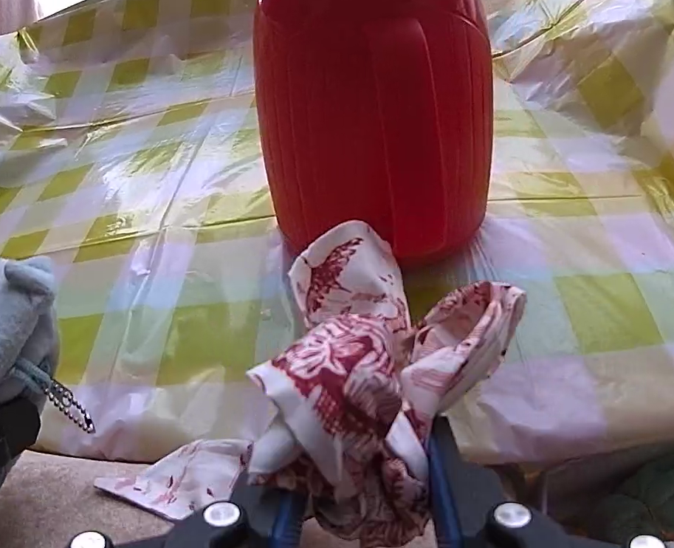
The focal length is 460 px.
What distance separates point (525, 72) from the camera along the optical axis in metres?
0.414

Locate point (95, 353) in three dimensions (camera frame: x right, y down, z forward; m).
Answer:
(-0.149, 0.045, 0.247)

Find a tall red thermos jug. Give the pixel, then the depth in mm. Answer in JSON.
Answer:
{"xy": [374, 69], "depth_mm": 161}

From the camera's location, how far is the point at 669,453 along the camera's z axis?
0.222m

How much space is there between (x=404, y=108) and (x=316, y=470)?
13.0 centimetres

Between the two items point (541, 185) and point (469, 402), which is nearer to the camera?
point (469, 402)

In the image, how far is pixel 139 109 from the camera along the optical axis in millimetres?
513

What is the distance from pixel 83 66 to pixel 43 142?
0.507 ft

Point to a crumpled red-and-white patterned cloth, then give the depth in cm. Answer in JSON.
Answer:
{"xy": [370, 372], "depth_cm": 9.5}

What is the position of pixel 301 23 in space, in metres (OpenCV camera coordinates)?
(-0.017, -0.111, 0.178)

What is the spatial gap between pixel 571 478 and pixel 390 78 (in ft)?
0.704

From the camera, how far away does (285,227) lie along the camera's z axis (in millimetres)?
271

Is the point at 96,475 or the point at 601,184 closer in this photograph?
the point at 96,475

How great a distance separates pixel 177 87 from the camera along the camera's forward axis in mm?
531

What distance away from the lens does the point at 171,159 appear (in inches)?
15.86

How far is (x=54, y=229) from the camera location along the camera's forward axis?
1.167 feet

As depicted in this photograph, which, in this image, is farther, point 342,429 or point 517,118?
point 517,118

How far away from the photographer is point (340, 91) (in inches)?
7.29

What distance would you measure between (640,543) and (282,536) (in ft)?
0.223
